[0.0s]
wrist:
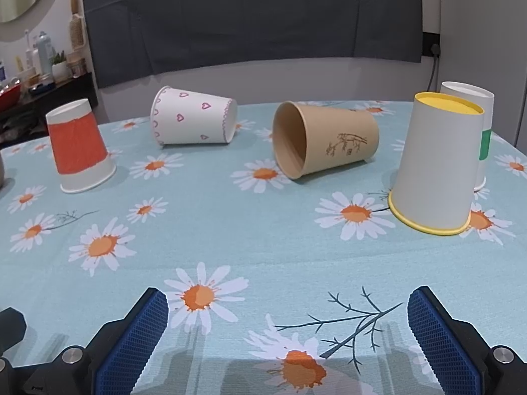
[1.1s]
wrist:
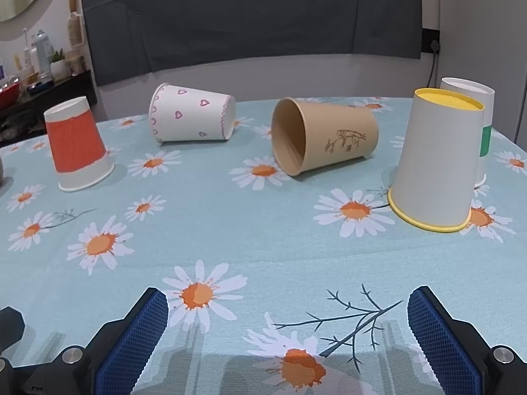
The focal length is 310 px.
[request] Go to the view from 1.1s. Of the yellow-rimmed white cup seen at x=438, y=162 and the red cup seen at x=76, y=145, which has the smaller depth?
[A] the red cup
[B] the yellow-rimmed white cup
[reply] B
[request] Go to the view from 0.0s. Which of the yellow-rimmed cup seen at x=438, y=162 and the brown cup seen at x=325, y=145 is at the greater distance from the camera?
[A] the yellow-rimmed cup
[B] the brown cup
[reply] B
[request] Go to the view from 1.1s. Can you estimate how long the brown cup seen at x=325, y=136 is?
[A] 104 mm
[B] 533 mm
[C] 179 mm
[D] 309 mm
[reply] A
